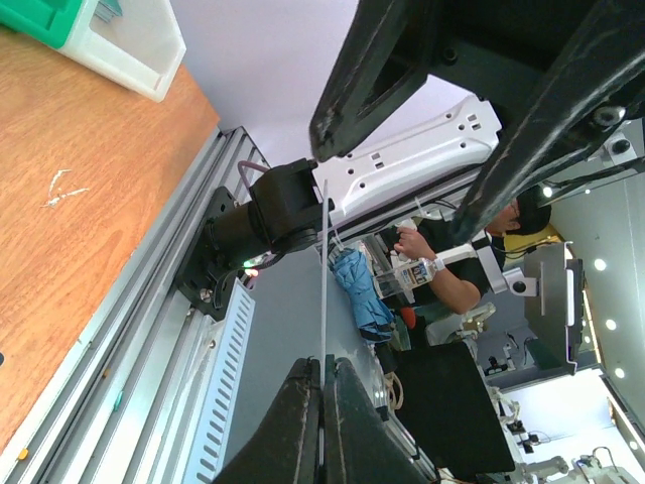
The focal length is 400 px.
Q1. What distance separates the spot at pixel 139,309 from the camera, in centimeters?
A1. 33.4 centimeters from the camera.

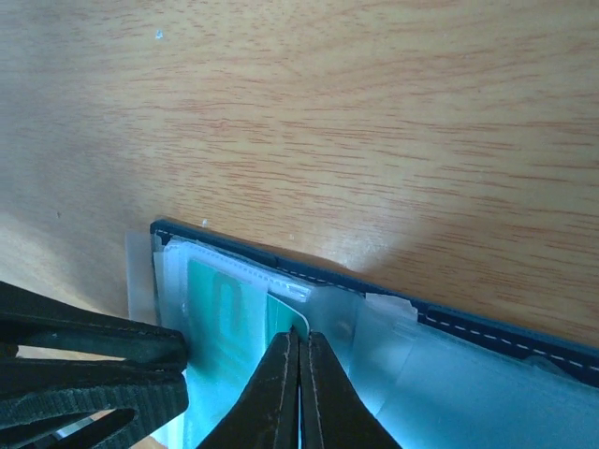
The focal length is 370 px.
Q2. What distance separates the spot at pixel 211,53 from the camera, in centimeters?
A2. 10.5 centimeters from the camera.

